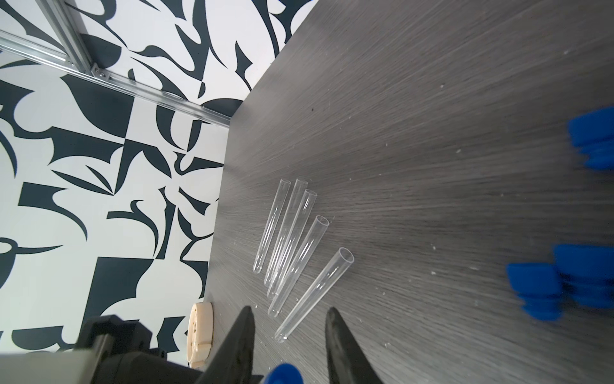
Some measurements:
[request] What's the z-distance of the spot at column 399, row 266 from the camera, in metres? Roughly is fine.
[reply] 0.15 m.
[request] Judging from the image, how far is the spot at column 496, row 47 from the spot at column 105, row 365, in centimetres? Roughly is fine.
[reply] Estimated: 28 cm.
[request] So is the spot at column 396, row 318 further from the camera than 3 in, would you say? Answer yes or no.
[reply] Yes
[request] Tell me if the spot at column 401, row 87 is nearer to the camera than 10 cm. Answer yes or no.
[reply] No
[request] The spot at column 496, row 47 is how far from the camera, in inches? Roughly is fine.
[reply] It's about 5 in away.
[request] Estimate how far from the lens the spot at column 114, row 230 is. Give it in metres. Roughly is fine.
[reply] The camera is 0.59 m from the spot at column 114, row 230.
